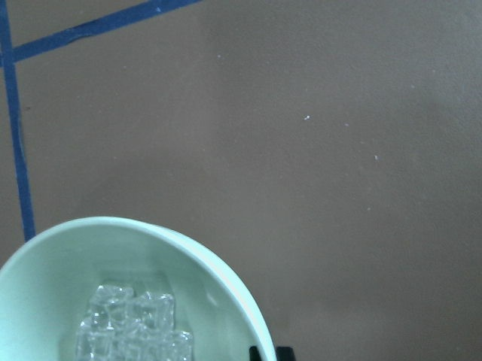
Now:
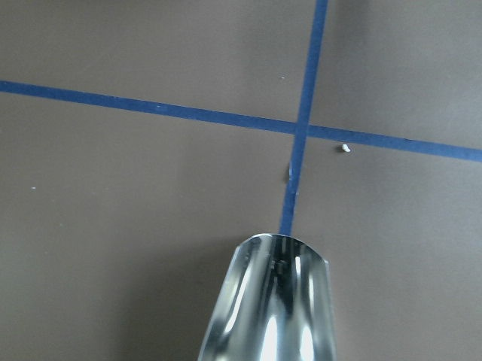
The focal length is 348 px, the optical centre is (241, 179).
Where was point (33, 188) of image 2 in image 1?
[306, 119]
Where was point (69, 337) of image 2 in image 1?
[464, 332]
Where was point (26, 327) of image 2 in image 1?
[381, 334]
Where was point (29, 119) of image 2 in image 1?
[258, 20]
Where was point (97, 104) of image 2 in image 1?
out of view
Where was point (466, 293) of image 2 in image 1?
out of view
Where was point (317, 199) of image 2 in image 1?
out of view
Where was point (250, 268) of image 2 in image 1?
out of view
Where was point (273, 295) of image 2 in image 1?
out of view
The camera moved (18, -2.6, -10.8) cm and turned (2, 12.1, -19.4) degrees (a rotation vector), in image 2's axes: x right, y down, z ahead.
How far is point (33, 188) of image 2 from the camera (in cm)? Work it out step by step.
Same point in image 1: (306, 119)
Lens distortion: small
With the camera's turn undone = (306, 119) rotated by (-2, -12.1, 19.4) degrees = (247, 145)
Disparity in x = 247 - 33 = 214 px
Pixels from centre = 247 - 241 = 6 px
Depth = (focal length · move right - pixels from centre · move ahead) / disparity = (348 · 18 - 6 · (-10.8)) / 214 = (6264 - (-64.8)) / 214 = 6328.8 / 214 = 29.6 cm
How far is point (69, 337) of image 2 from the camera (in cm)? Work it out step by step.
Same point in image 1: (464, 332)
Lens distortion: small
With the camera's turn undone = (464, 332) rotated by (-2, -12.1, 19.4) degrees = (317, 382)
Disparity in x = 317 - 69 = 248 px
Pixels from centre = 317 - 241 = 76 px
Depth = (focal length · move right - pixels from centre · move ahead) / disparity = (348 · 18 - 76 · (-10.8)) / 248 = (6264 - (-820.8)) / 248 = 7084.8 / 248 = 28.6 cm
